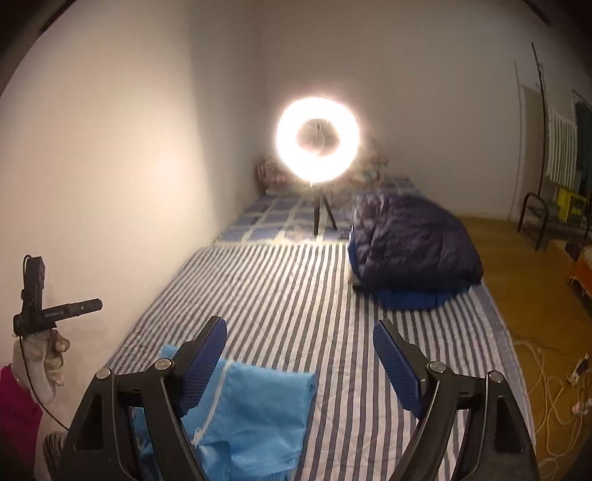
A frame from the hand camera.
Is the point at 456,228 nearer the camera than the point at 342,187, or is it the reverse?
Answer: point at 456,228
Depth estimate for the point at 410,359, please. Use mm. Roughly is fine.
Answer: 73
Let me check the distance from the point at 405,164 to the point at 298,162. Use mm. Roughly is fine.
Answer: 1122
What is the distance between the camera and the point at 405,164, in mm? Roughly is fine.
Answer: 1403
